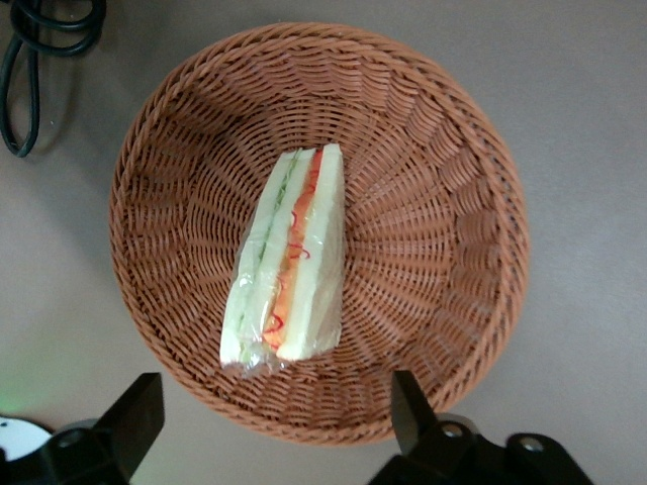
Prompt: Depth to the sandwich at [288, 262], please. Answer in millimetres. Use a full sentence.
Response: The sandwich at [288, 262] is at a depth of 223 millimetres.

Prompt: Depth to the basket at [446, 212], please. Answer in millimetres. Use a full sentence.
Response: The basket at [446, 212] is at a depth of 276 millimetres.

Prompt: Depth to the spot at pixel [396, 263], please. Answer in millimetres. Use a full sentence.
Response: The spot at pixel [396, 263] is at a depth of 288 millimetres.

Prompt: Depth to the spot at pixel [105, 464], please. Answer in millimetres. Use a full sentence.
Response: The spot at pixel [105, 464] is at a depth of 84 millimetres.

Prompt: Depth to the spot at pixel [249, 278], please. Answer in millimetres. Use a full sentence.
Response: The spot at pixel [249, 278] is at a depth of 223 millimetres.

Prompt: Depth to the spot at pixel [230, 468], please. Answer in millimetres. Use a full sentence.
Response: The spot at pixel [230, 468] is at a depth of 395 millimetres.

